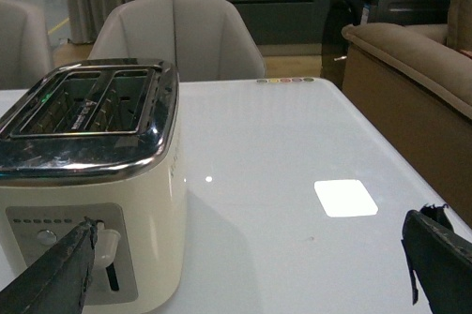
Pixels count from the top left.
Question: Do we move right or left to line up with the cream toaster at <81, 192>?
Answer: left

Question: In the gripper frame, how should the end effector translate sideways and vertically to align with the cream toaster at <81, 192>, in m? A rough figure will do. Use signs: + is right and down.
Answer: -0.09, 0.09

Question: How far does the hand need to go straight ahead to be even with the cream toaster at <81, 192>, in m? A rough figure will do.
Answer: 0.13

